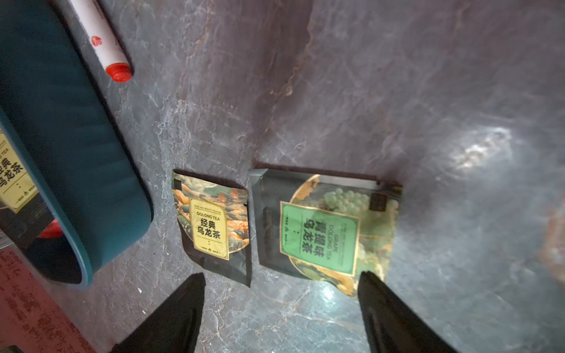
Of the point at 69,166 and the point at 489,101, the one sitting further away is the point at 69,166.
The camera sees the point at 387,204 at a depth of 106 millimetres.
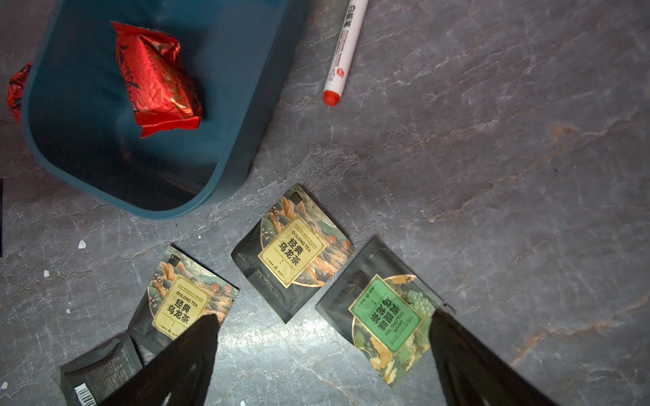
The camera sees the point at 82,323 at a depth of 227 millimetres.
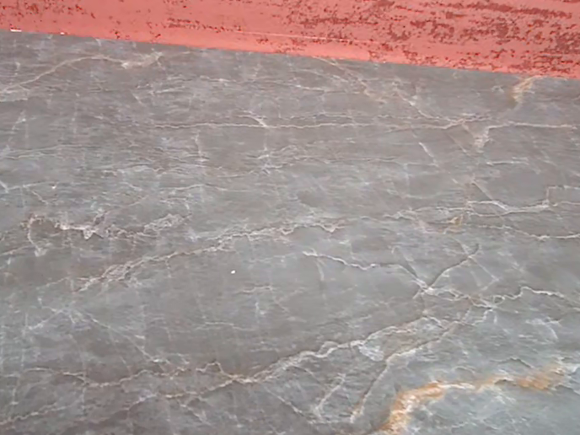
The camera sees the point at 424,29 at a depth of 457 millimetres.
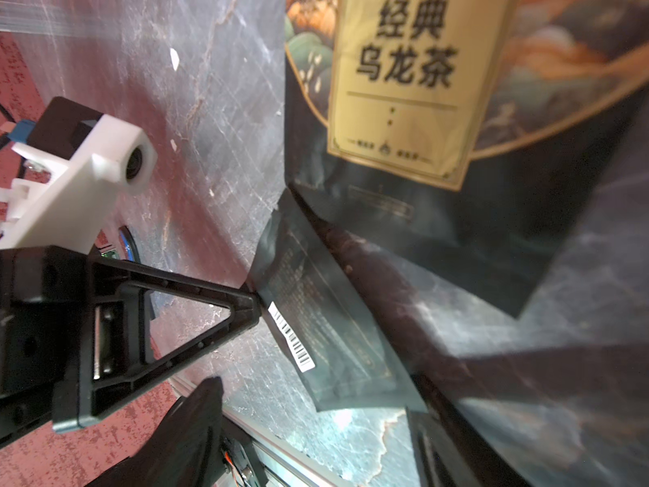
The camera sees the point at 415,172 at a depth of 68 millimetres.
